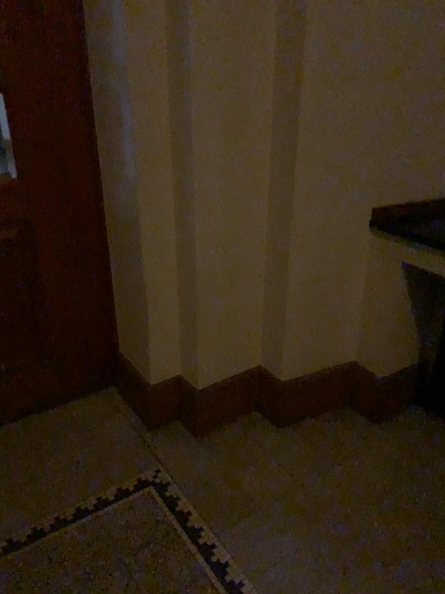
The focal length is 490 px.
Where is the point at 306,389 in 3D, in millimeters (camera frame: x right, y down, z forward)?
(383, 450, 2223)

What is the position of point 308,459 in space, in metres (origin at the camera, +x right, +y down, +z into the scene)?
(0.36, 0.70, 2.05)

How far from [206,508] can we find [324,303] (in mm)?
944

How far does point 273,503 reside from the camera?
184cm

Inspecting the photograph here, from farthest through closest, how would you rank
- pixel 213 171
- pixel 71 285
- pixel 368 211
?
pixel 71 285 > pixel 368 211 > pixel 213 171

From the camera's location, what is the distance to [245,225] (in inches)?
76.6

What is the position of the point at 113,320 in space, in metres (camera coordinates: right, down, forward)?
(-0.50, 0.14, 2.29)

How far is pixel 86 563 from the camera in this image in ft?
5.28

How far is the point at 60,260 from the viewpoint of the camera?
2.11m

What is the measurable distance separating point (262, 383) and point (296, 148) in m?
1.07

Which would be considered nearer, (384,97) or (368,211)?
(384,97)

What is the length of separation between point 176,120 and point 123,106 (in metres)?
0.21

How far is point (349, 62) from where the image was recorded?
170cm

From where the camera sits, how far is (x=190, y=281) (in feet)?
6.25

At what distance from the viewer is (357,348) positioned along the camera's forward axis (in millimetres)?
2232

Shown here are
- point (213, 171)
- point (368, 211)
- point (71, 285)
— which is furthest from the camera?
point (71, 285)

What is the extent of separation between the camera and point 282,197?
1.87 m

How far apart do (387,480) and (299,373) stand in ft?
1.80

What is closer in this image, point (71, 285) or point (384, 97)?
point (384, 97)

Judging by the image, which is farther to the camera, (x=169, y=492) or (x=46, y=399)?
(x=46, y=399)

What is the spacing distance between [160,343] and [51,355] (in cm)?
54

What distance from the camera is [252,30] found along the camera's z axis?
5.41 feet

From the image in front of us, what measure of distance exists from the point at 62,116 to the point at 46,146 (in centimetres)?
13
